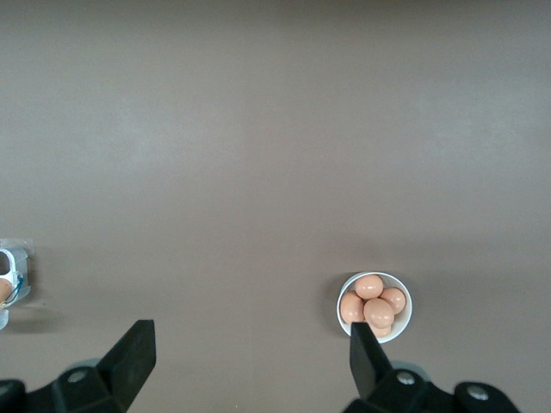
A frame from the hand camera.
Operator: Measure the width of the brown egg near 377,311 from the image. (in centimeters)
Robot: About 4.3 centimeters across.
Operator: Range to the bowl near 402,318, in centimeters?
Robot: I'd estimate 52.8 centimeters.
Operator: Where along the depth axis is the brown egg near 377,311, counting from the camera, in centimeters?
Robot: It's about 50.0 centimeters away.
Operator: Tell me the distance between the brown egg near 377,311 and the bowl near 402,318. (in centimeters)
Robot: Roughly 6.0 centimeters in a straight line.
